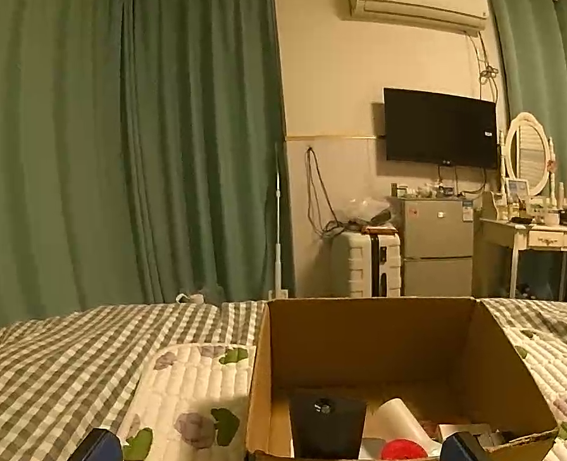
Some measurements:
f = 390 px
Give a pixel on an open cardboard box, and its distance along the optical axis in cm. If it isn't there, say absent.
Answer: (375,346), 38 cm
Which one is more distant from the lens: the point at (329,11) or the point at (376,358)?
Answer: The point at (329,11).
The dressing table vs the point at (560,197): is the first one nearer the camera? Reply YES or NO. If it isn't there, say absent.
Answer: YES.
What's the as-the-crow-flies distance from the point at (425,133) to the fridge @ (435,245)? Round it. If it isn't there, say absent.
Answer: 70 cm.
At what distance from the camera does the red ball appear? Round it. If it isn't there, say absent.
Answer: 22 cm.
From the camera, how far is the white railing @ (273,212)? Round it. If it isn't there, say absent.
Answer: absent
